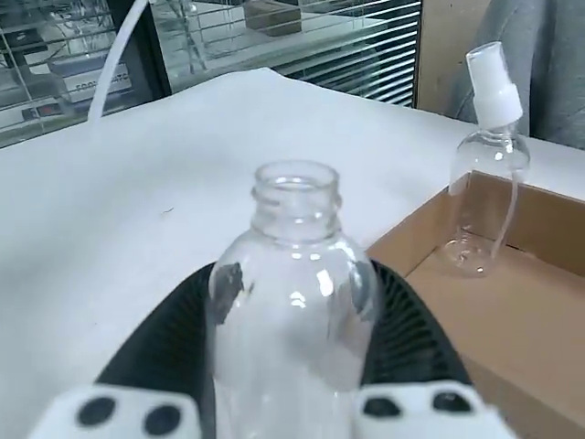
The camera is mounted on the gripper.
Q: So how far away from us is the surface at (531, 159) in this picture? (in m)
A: 0.419
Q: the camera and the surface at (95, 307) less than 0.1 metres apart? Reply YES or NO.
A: NO
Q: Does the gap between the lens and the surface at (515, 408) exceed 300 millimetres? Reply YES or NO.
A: NO
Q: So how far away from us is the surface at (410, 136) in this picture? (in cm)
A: 48.7
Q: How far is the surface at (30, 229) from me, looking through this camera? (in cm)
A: 37.7
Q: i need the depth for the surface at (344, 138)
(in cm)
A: 49.7
